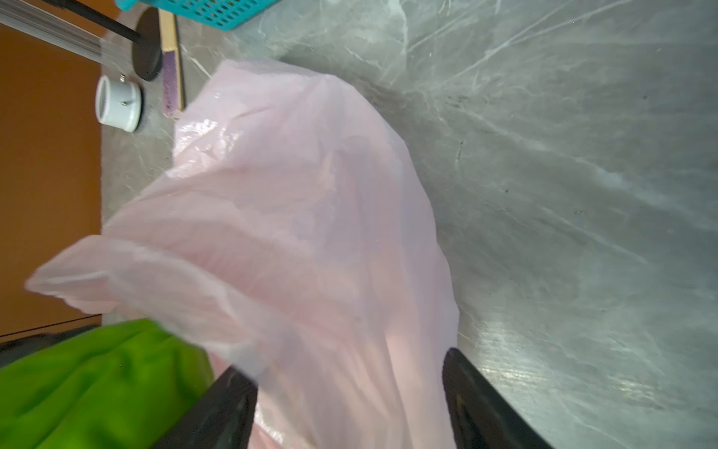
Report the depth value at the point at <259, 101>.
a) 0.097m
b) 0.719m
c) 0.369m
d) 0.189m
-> d
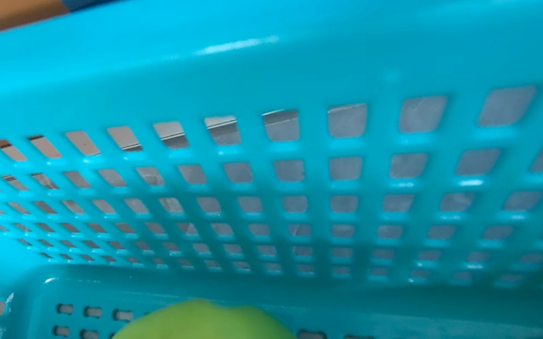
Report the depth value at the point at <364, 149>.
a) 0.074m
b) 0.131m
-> a
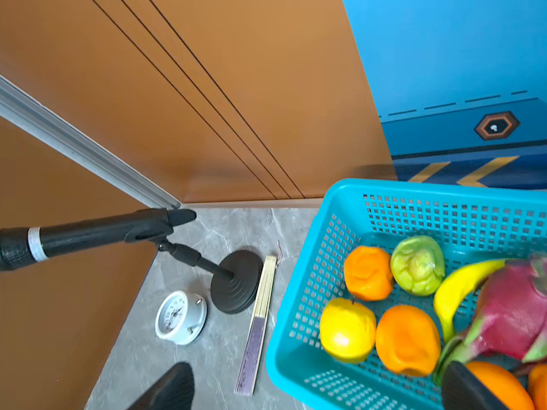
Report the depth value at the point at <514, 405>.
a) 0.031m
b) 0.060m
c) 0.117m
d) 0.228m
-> d
